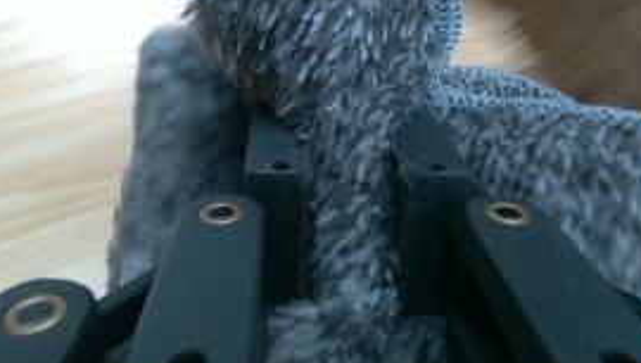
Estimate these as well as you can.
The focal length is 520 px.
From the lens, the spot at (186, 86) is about 4.6 inches away.
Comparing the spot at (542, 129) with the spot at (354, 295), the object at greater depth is the spot at (542, 129).
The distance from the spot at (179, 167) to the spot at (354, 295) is 1.8 inches.
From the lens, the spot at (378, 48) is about 3.7 inches away.
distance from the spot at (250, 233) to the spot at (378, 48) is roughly 1.7 inches
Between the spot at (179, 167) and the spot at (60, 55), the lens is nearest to the spot at (179, 167).
